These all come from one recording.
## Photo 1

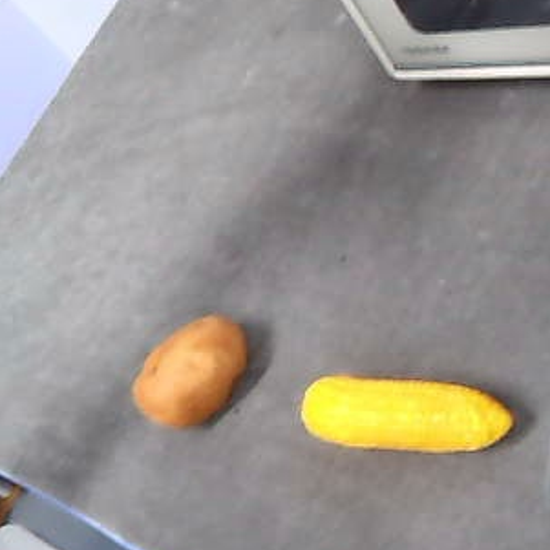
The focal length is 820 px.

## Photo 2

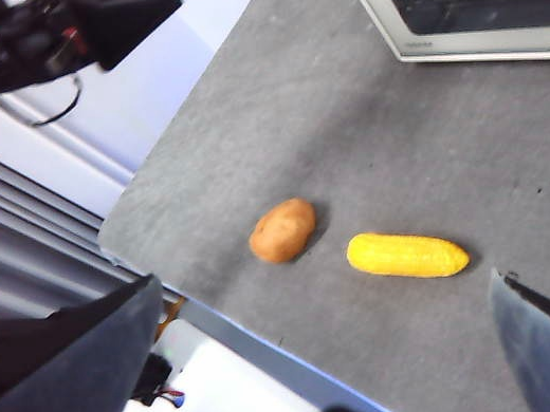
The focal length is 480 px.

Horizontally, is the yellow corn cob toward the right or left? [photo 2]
right

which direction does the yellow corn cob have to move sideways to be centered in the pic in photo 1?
left

